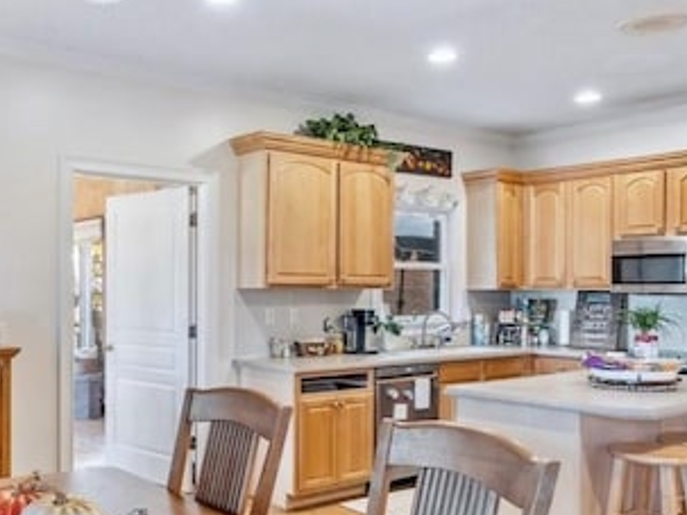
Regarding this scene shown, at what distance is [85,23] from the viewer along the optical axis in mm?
3962

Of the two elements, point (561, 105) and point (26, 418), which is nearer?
point (26, 418)

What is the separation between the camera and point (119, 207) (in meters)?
5.67

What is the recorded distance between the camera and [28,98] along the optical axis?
422 centimetres

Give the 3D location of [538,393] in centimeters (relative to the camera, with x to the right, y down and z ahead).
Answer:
(82, 59, 352)

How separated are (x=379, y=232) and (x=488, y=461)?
424 cm

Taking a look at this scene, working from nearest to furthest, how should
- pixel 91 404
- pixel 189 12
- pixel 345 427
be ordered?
pixel 189 12, pixel 345 427, pixel 91 404

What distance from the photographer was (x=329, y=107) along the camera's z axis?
19.0ft

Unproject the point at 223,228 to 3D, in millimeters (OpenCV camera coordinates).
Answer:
(-796, -189, 5126)

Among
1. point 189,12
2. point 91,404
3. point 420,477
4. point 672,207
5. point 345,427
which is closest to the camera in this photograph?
point 420,477

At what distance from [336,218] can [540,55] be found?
158 centimetres

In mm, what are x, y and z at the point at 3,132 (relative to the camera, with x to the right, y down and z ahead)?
(-1843, -678, 4116)

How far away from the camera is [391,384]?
535 cm

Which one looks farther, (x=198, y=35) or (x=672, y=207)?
(x=672, y=207)

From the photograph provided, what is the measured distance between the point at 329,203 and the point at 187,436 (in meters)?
3.27

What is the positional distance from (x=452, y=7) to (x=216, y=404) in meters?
2.57

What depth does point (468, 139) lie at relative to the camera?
6912 mm

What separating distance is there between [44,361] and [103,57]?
1.77 metres

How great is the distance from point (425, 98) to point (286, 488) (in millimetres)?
2894

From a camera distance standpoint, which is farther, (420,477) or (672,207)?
(672,207)

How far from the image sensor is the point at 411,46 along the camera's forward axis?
4564 mm

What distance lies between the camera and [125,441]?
543 cm

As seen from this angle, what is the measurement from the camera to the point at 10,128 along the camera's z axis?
4142mm
